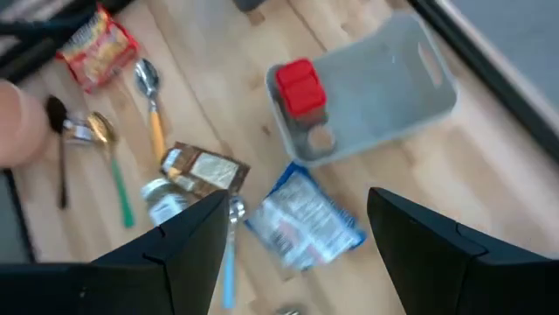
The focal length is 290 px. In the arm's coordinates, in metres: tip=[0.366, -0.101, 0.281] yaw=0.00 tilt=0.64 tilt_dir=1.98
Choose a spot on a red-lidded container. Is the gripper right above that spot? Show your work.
Red-lidded container: at (301, 91)
Where the gripper would land: (345, 215)
Offset right in the picture: about -0.040 m
Offset up in the picture: about 0.142 m
Picture right, in the arm's axes = (cos(yaw), sin(yaw)) = (cos(0.00), sin(0.00)) = (1.000, 0.000)
Picture up, in the arm's axes = (-sin(yaw), cos(yaw)) = (0.000, 1.000)
Move = offset right * picture right + offset up * picture up = -0.040 * (1.000, 0.000) + 0.142 * (0.000, 1.000) = (-0.040, 0.142) m
Target = tip + move = (0.366, -0.101) + (-0.040, 0.142) = (0.326, 0.041) m
Length of the move = sqrt((-0.040)^2 + 0.142^2) = 0.148 m
Lined up (within 0.02 m)? 0.148 >= 0.02, so no
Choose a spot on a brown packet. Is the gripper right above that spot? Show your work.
Brown packet: at (201, 170)
Where the gripper would land: (345, 215)
Offset right in the picture: about -0.206 m
Offset up in the picture: about 0.066 m
Picture right, in the arm's axes = (cos(yaw), sin(yaw)) = (cos(0.00), sin(0.00)) = (1.000, 0.000)
Picture up, in the arm's axes = (-sin(yaw), cos(yaw)) = (0.000, 1.000)
Move = offset right * picture right + offset up * picture up = -0.206 * (1.000, 0.000) + 0.066 * (0.000, 1.000) = (-0.206, 0.066) m
Target = tip + move = (0.366, -0.101) + (-0.206, 0.066) = (0.160, -0.035) m
Length of the move = sqrt((-0.206)^2 + 0.066^2) = 0.216 m
Lined up (within 0.02 m)? 0.216 >= 0.02, so no
